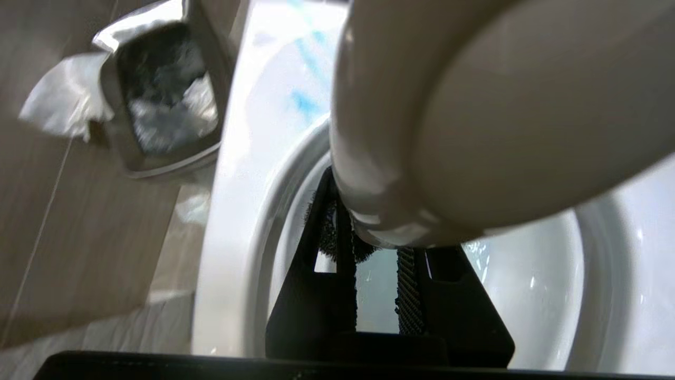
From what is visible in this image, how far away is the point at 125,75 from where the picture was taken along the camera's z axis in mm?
464

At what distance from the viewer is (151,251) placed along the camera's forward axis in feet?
2.34

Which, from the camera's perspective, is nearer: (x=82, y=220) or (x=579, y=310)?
(x=579, y=310)

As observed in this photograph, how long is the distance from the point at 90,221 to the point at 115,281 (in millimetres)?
149

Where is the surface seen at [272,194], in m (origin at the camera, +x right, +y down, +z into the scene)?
(-0.054, 0.005, 0.278)

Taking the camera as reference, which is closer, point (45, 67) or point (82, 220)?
point (45, 67)

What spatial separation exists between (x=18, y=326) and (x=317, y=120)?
0.55 meters

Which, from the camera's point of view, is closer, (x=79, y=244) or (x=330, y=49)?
(x=330, y=49)

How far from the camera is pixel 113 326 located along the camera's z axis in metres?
0.51

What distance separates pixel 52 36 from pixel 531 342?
64.6 centimetres

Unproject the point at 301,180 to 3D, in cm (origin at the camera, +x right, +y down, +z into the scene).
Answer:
(-3.6, -0.7, 32.7)

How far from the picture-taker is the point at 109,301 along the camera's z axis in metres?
0.64

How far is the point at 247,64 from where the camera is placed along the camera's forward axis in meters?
0.29

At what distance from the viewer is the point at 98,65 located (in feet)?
1.37

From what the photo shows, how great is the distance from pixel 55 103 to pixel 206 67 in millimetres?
199

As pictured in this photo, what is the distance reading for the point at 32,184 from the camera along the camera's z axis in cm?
45.0

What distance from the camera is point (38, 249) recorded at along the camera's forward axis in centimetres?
48.0

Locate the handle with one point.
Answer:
(474, 132)
